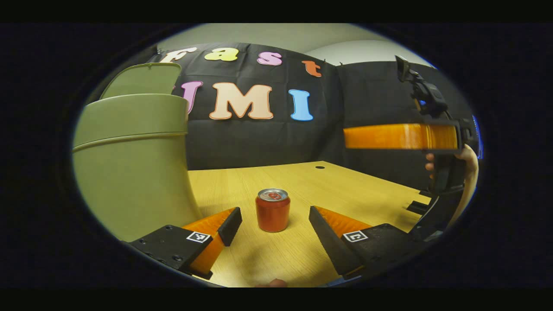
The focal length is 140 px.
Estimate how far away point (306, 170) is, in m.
0.74
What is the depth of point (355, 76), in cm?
77.2
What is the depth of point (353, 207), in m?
0.34
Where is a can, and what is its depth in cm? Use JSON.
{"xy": [271, 199], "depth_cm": 23.1}
